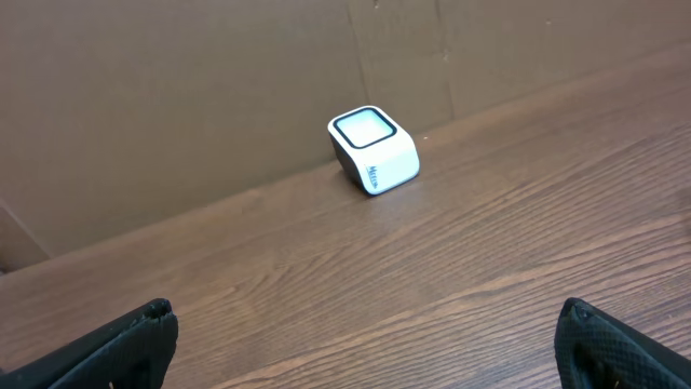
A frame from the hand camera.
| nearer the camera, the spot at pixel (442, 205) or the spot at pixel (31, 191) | the spot at pixel (442, 205) |
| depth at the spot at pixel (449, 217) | 40.0 cm |
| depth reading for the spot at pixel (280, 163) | 63.4 cm |
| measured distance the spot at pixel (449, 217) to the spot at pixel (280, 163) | 34.4 cm |
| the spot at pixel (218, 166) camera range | 62.0 cm |
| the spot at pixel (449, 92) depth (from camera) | 62.5 cm |
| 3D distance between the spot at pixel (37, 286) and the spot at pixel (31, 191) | 17.0 cm |
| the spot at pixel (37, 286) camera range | 52.5 cm |
